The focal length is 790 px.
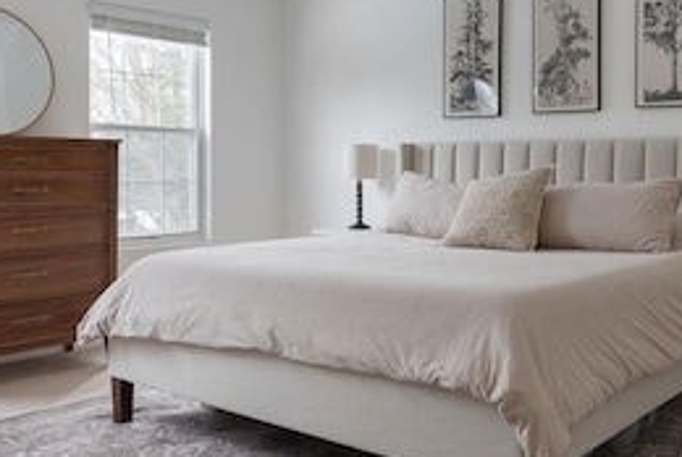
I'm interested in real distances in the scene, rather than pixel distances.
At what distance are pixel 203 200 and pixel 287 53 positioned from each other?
1.27 metres

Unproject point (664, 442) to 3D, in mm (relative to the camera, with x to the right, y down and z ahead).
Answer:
(1254, 818, 3003)

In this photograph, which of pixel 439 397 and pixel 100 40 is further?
pixel 100 40

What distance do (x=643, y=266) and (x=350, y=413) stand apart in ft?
3.99

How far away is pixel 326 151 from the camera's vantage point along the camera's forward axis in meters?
5.55

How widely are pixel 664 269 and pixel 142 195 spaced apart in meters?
3.30

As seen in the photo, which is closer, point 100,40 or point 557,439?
point 557,439

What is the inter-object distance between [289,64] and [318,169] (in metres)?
0.82

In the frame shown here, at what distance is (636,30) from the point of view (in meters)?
3.99

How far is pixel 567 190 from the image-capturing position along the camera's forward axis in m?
3.61

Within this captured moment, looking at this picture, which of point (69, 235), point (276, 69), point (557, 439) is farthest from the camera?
point (276, 69)

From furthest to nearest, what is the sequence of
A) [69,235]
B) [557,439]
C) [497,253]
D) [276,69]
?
[276,69], [69,235], [497,253], [557,439]

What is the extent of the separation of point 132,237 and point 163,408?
1670mm

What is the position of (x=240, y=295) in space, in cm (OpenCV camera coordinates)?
(-34, 23, 281)

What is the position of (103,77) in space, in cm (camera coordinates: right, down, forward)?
(-140, -91, 482)

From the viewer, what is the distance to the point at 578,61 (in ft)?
13.8

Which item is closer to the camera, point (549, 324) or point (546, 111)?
point (549, 324)

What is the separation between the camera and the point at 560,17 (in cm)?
425

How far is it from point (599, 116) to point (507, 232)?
1143 millimetres

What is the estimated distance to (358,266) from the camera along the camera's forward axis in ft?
9.16

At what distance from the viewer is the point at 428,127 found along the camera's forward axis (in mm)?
4926

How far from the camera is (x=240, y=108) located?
5532 mm

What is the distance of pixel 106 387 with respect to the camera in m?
3.96
